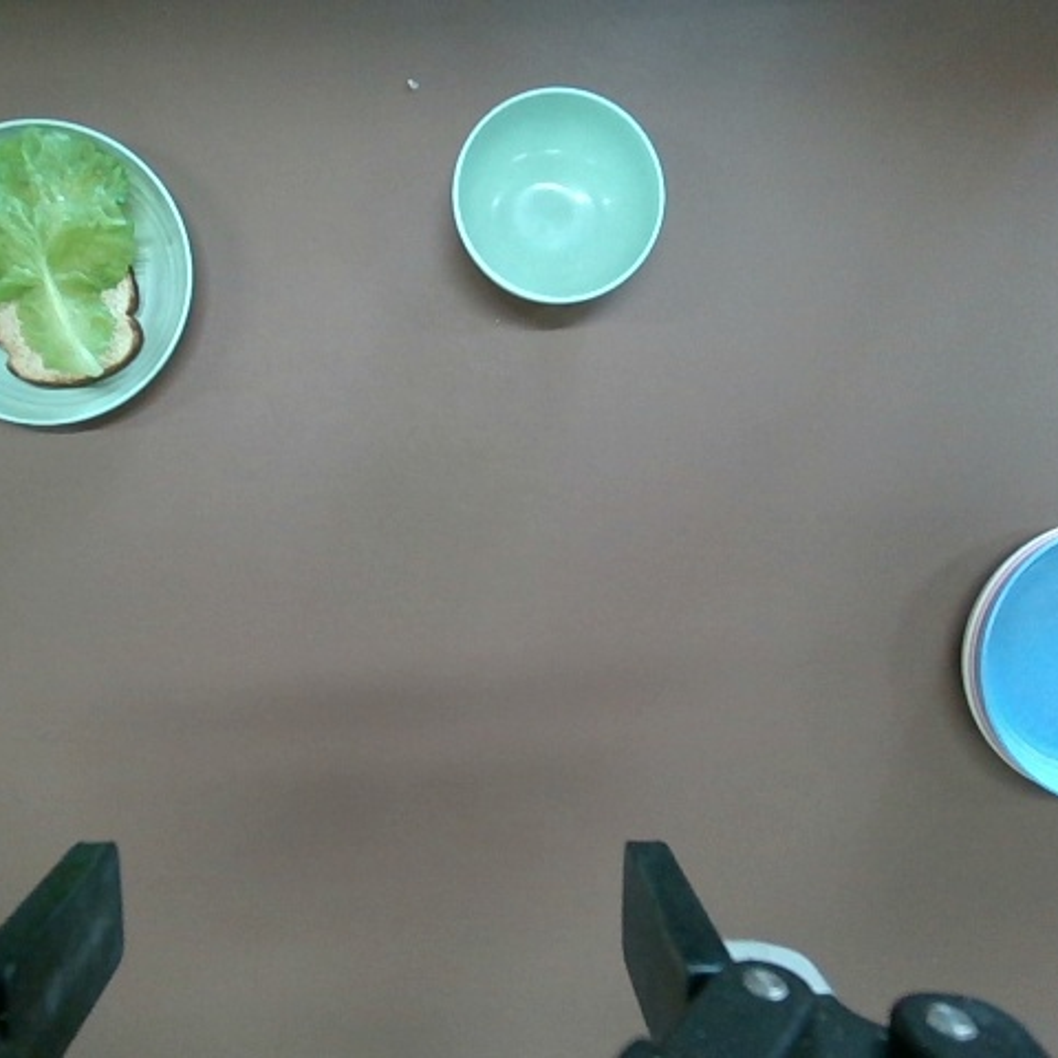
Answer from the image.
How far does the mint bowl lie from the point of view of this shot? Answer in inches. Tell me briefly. It's about 22 inches away.
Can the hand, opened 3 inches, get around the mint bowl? No
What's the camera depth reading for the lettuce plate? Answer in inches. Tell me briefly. Its depth is about 22 inches.
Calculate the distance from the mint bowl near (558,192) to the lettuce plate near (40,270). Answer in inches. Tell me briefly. The distance is about 14 inches.
